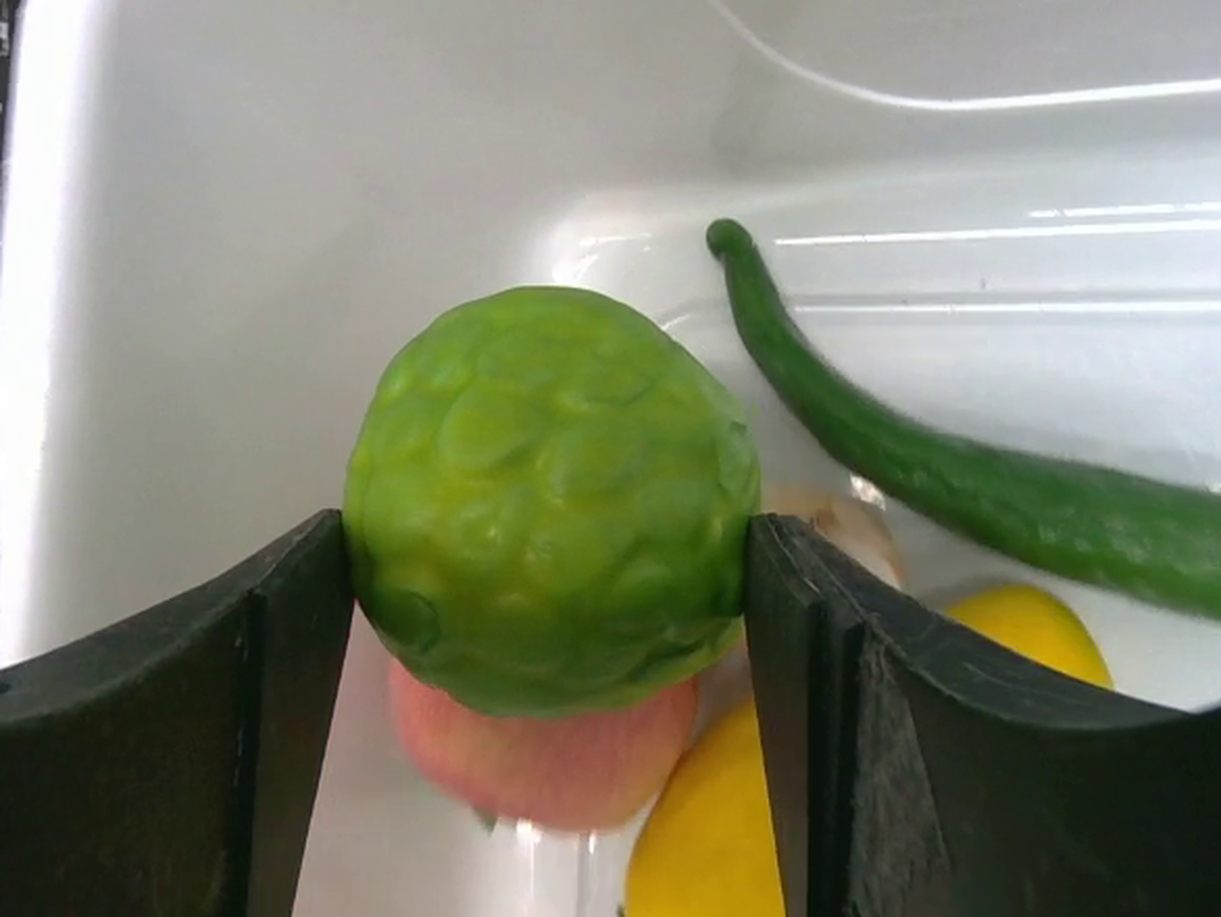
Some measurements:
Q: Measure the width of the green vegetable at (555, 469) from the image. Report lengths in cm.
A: 6.2 cm
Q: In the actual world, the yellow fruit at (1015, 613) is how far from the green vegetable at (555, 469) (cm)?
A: 12.0 cm
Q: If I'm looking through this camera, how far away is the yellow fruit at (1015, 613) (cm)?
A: 19.1 cm
